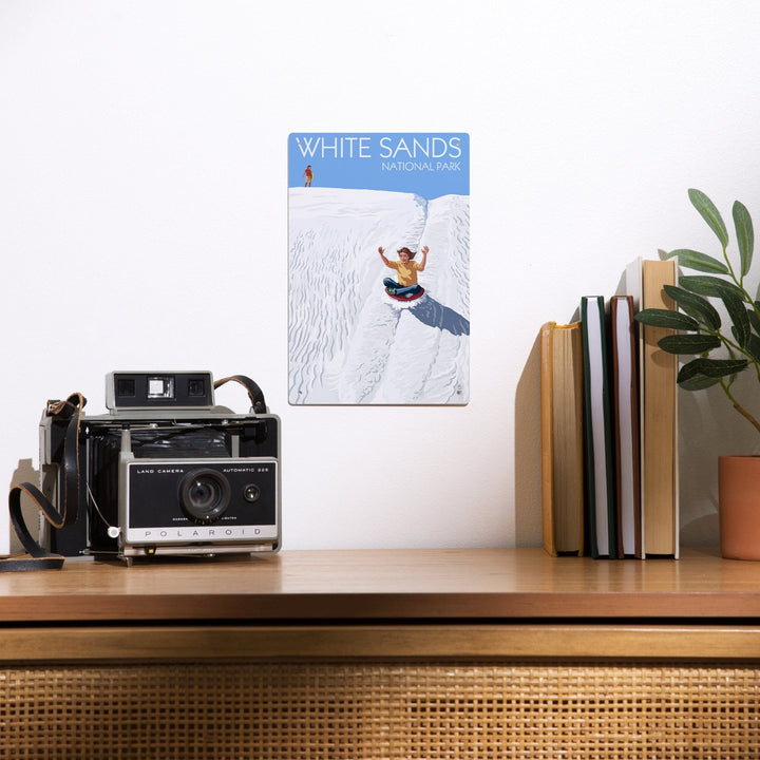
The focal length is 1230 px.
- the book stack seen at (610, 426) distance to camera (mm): 976
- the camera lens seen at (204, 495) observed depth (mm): 936
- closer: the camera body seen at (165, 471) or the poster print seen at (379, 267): camera body
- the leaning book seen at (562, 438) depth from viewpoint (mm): 995
